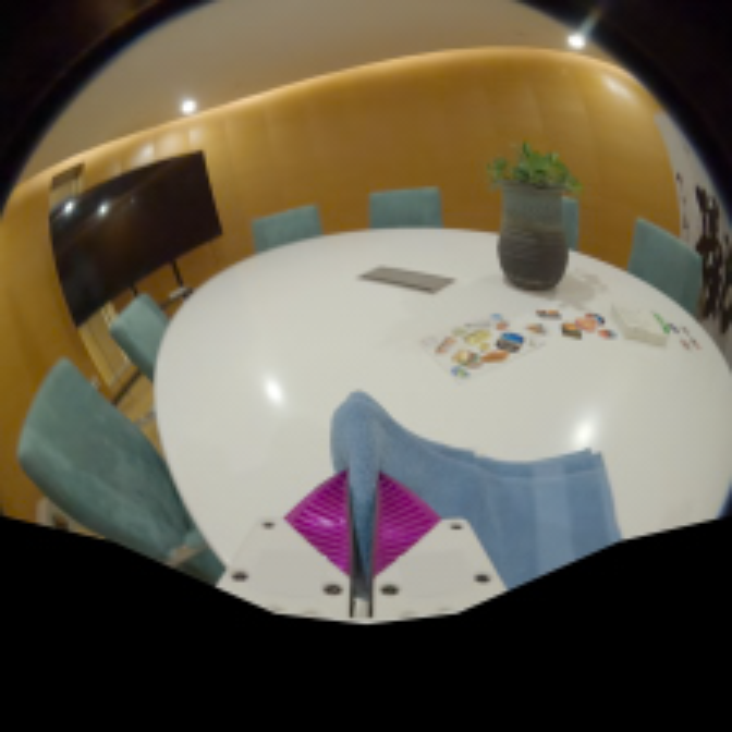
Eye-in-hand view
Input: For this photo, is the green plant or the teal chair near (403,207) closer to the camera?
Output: The green plant
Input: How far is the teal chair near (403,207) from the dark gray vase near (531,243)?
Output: Approx. 1314 mm
